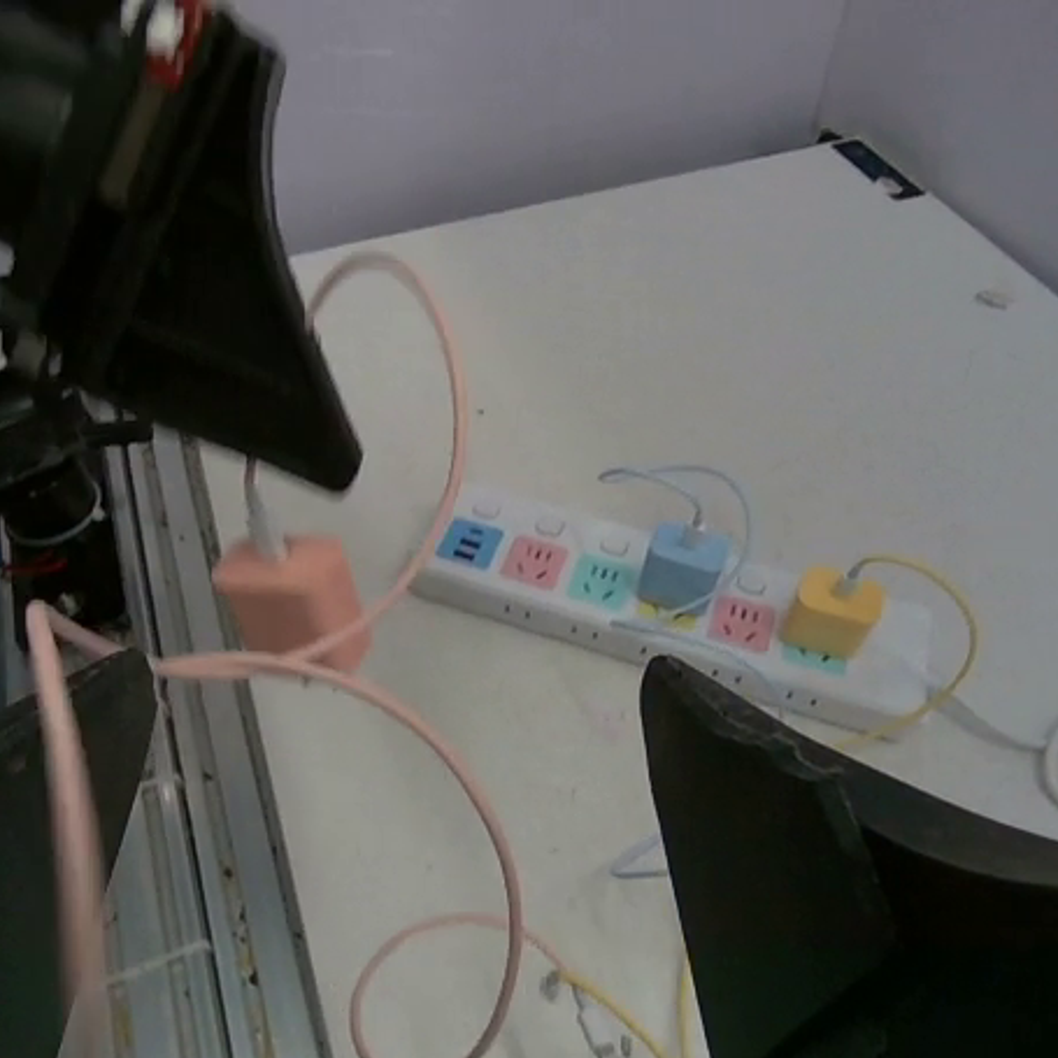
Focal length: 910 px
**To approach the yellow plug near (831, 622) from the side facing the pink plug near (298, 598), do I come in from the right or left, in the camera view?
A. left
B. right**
A.

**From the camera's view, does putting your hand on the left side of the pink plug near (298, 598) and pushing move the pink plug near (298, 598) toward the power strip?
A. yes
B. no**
A.

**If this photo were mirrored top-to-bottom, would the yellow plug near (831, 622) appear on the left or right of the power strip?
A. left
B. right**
B.

